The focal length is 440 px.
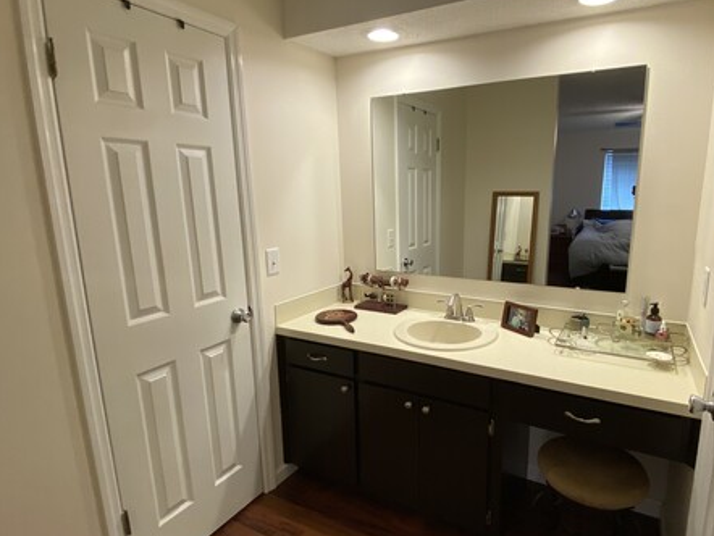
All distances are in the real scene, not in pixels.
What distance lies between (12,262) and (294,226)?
1.10 meters

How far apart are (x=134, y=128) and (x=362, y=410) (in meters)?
1.39

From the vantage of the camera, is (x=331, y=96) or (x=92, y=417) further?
(x=331, y=96)

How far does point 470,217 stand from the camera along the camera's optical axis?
6.93 ft

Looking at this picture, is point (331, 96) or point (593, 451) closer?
point (593, 451)

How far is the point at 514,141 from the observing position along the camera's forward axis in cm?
193

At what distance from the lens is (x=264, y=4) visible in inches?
77.5

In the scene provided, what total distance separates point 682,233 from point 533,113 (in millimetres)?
797

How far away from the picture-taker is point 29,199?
4.51 feet

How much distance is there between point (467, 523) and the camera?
1756 millimetres

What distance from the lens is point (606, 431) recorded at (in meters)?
1.34

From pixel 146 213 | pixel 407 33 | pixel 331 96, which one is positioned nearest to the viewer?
pixel 146 213

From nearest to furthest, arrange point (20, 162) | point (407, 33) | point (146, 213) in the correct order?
1. point (20, 162)
2. point (146, 213)
3. point (407, 33)

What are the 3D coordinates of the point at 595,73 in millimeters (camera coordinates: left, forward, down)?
(-986, 1677, -801)

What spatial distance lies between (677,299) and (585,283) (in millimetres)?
360

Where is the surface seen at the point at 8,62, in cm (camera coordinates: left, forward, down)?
(91, 132, -55)

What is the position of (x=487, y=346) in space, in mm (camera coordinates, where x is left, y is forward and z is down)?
(-553, 1756, 328)

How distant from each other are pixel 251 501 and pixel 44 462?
0.99 m

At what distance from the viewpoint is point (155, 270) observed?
1.68 metres

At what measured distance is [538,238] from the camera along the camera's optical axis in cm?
192

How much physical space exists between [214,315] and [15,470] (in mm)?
739

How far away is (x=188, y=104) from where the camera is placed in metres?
1.72

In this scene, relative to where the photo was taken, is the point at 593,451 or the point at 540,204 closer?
the point at 593,451
